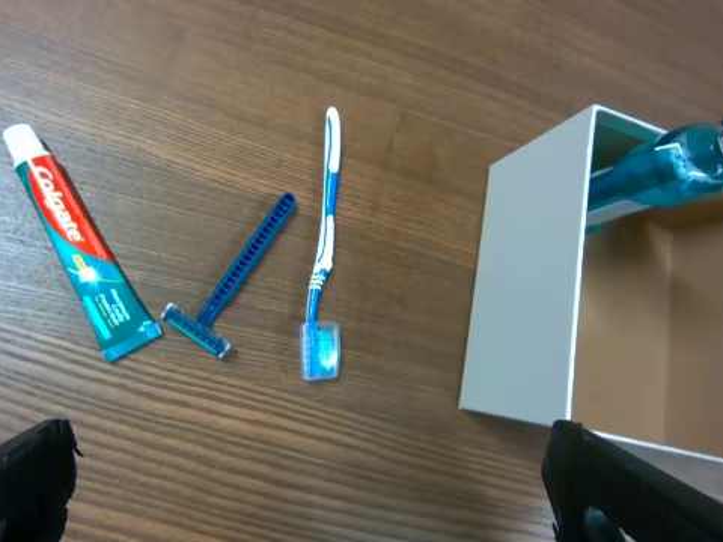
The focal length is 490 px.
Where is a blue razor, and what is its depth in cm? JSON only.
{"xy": [196, 328], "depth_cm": 29.4}
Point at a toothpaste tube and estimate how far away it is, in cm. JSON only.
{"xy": [122, 322], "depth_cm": 28.4}
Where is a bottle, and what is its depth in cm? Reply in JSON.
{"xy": [681, 167], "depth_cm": 24.7}
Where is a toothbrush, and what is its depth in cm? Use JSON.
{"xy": [320, 331], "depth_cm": 31.5}
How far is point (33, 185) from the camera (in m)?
0.28
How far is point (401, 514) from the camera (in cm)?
31.5
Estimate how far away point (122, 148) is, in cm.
30.9
